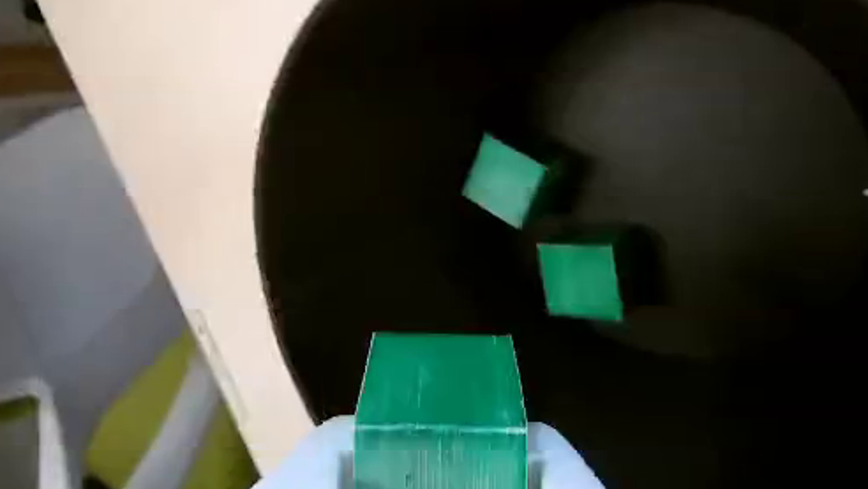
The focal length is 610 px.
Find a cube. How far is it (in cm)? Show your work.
Location: (440, 436)
Endpoints: (353, 447), (526, 447)
Size in pixels = 526 − 353 = 173 px
Physical size ≈ 2.2 cm
Distance = focal length × physical size / size in pixels = 610 × 2.2 / 173 = 7.8 cm
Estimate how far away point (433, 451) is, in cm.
8.0
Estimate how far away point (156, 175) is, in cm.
28.2
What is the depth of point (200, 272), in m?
0.281
